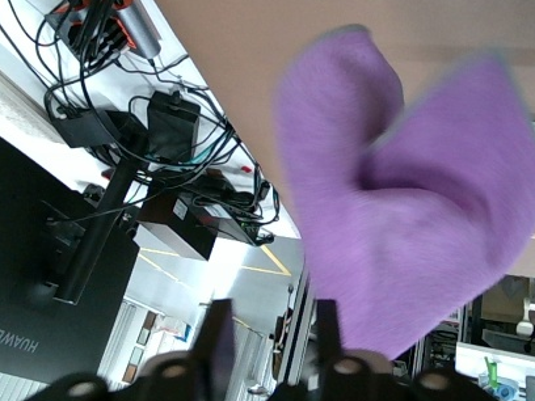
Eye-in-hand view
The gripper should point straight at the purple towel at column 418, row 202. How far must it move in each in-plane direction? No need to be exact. 8 centimeters to the right and 1 centimeter up, roughly.
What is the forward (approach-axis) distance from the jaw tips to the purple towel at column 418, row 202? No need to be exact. Something like 12 centimeters.
